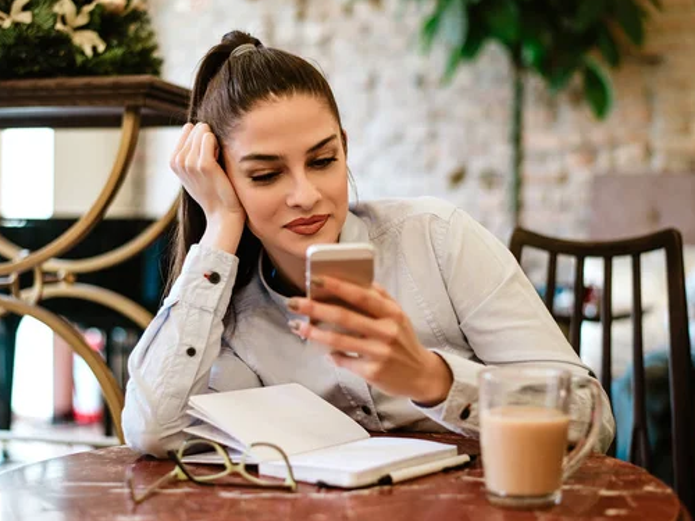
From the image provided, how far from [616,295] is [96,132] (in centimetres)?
300

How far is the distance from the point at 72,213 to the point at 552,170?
264 centimetres

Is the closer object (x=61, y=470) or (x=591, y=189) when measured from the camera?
(x=61, y=470)

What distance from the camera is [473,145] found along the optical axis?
5.08m

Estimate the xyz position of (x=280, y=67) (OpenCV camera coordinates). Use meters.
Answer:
(-0.09, -0.27, 1.35)

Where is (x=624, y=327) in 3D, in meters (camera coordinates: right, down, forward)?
(1.17, 0.28, 4.18)

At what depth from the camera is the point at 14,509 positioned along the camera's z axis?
2.99 feet

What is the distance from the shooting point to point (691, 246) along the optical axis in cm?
449

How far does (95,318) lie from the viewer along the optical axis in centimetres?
417

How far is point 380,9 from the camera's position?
17.2 ft

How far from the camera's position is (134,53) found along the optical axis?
1.95 meters

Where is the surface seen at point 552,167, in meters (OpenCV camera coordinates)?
(1.03, -0.47, 4.96)

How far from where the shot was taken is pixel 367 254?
3.08 ft

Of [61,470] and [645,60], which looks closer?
[61,470]

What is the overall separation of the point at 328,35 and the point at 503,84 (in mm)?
1024

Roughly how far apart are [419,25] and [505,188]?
3.16 feet

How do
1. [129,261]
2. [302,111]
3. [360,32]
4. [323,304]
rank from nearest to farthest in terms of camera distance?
1. [323,304]
2. [302,111]
3. [129,261]
4. [360,32]

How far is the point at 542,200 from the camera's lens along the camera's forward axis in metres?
4.98

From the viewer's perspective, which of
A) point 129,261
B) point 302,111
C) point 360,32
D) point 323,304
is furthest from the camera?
point 360,32

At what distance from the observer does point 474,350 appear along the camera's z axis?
132 centimetres

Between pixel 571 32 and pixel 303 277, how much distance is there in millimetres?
3457

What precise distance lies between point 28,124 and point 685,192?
336cm

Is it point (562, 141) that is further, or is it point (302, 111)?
point (562, 141)
